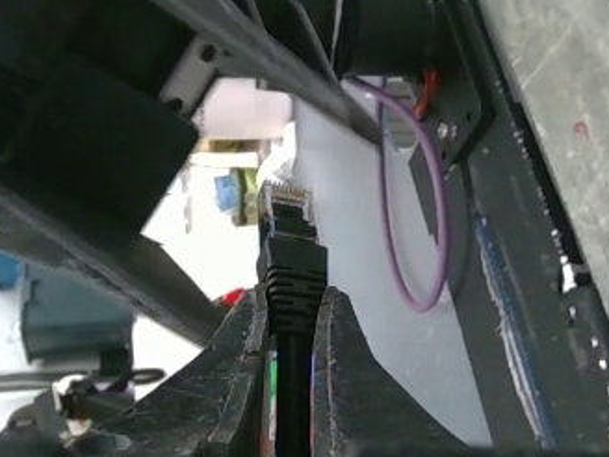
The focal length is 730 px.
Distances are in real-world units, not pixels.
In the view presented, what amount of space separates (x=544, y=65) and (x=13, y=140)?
0.28 meters

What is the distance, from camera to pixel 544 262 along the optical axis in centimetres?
38.6

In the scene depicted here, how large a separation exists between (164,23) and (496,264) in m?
0.28

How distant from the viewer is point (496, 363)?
430mm

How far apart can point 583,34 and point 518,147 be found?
0.08 metres

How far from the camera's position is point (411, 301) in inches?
21.31

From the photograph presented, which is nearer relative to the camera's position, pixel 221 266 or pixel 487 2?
pixel 487 2

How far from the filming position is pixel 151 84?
211 millimetres

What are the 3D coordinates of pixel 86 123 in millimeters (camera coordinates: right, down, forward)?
(-61, -29, 204)

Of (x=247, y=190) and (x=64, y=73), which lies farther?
(x=247, y=190)

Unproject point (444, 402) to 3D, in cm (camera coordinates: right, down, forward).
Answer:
(9.6, 11.9, 50.0)

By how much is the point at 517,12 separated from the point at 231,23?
11.41 inches

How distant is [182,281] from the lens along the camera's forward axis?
0.621 feet

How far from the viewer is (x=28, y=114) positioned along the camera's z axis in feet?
0.65

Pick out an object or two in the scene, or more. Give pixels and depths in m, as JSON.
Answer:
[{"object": "plug", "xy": [288, 216], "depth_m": 0.162}]

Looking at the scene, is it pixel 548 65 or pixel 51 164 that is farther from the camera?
pixel 548 65

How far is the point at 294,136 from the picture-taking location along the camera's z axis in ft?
2.83

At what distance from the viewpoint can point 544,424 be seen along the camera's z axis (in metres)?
0.38
